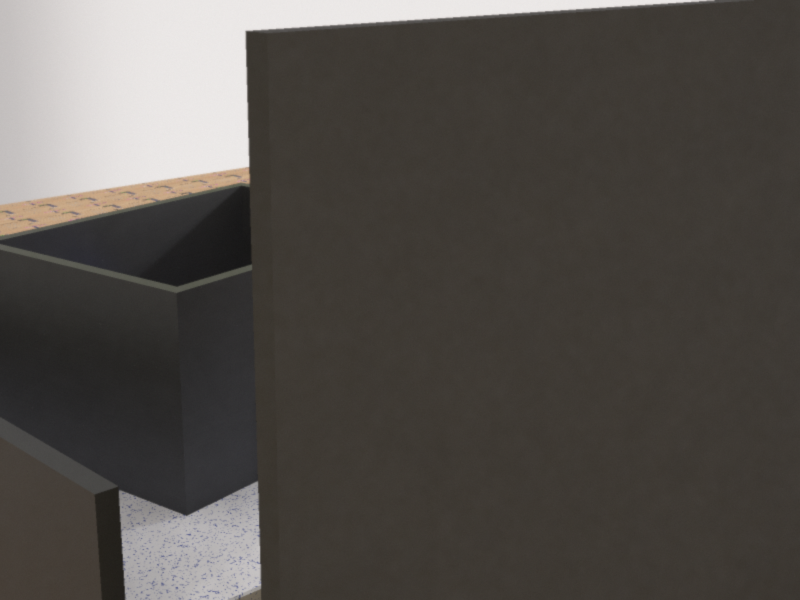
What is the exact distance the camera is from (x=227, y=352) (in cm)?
120.3

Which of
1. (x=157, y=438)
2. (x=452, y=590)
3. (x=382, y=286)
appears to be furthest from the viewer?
(x=157, y=438)

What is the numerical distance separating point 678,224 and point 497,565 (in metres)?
0.308

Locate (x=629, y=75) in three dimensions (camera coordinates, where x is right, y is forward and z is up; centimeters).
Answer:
(16.9, 93.0, 16.5)

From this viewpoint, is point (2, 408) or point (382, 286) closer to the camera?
point (382, 286)

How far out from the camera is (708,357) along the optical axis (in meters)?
1.093

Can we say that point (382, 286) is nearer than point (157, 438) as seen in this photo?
Yes

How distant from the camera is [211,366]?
1.188m

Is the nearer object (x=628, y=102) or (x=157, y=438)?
(x=628, y=102)

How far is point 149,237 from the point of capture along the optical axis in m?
1.484

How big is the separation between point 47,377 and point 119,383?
111 millimetres

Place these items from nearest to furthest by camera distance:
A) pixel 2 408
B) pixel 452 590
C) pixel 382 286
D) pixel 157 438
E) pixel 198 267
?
1. pixel 382 286
2. pixel 452 590
3. pixel 157 438
4. pixel 2 408
5. pixel 198 267

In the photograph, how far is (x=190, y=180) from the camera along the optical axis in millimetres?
6633

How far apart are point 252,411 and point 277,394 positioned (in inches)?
19.62

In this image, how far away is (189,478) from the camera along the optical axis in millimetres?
1191

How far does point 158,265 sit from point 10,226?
436.7cm

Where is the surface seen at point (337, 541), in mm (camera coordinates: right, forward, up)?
(-41, 820, -156)

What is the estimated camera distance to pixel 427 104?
2.599 feet

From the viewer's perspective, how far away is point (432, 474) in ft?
2.860

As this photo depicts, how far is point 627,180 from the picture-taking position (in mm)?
956

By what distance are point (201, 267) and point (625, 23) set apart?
0.783 metres

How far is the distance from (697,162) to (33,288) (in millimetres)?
658

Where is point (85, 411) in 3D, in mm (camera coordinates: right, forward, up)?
(-312, 1255, -111)
